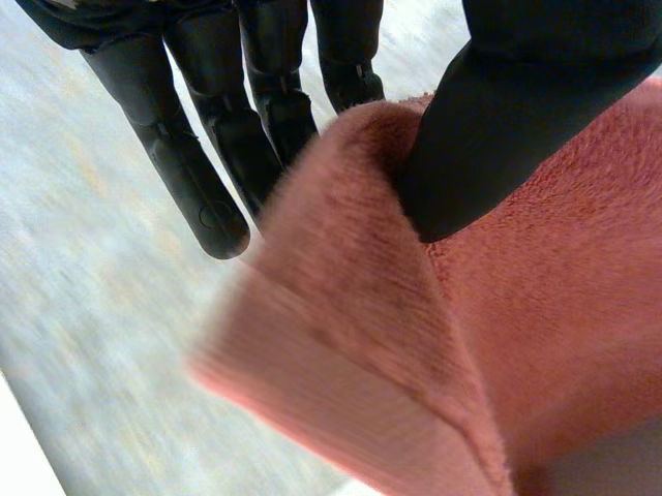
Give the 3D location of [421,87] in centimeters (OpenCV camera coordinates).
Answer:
(15.6, -28.6, 70.4)

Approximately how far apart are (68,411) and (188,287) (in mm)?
225

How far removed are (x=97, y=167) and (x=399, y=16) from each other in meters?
0.568

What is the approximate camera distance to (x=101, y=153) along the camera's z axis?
0.610 meters

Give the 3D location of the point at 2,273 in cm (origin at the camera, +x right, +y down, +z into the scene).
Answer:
(-46.3, 3.1, 56.5)

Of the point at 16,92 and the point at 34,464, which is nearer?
the point at 34,464

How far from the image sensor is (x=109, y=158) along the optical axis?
0.611 m

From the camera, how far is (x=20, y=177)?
0.591 meters

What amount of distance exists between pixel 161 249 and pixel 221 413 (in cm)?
25.1

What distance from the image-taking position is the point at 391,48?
70.7 cm

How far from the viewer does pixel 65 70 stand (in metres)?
0.627

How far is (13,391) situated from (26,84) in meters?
0.452

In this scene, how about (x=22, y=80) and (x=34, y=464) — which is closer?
(x=34, y=464)

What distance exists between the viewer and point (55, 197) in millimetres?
591

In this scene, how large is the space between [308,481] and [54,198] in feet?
1.795

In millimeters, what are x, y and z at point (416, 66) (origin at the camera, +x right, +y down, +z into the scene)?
(147, -324, 706)

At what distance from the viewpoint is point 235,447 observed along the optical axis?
558mm

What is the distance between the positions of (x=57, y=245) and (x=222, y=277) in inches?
9.46

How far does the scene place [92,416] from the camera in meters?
0.546

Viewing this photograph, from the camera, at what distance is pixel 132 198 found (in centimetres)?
60.4
